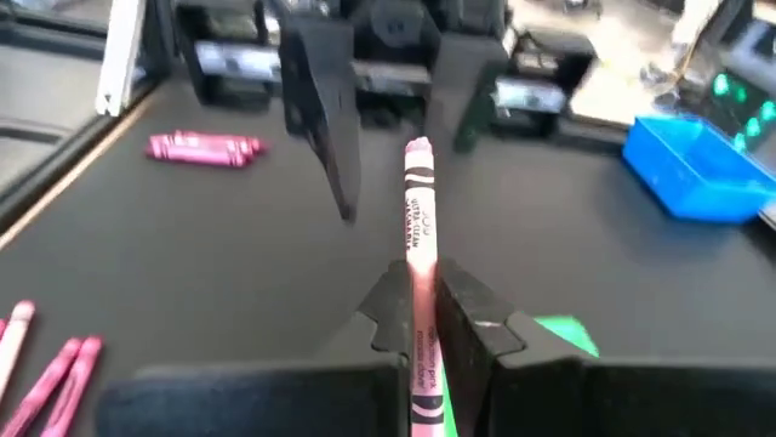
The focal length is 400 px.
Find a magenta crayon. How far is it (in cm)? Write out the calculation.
Location: (163, 149)
Endpoints: (148, 146), (246, 162)
Size in pixels = √((246 - 148)² + (162 - 146)²) = 99 px
True size ≈ 8.9 cm
Distance = focal length · true size / size in pixels = 400 · 8.9 / 99 = 36.0 cm
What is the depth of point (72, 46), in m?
0.46
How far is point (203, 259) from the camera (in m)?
0.29
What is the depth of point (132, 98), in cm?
42.0
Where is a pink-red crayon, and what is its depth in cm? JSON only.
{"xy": [50, 380], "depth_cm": 20.1}
